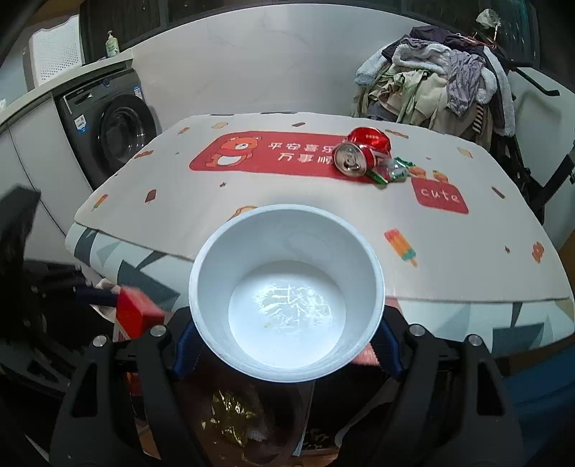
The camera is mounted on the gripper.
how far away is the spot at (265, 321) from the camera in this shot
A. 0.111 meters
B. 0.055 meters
A
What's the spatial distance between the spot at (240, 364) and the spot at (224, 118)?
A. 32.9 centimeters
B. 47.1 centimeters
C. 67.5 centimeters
C
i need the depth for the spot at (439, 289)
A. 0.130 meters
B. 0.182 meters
B
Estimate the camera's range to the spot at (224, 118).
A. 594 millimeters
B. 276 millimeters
A
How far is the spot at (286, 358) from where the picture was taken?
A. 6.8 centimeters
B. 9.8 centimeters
B
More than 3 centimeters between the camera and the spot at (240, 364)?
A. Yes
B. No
A
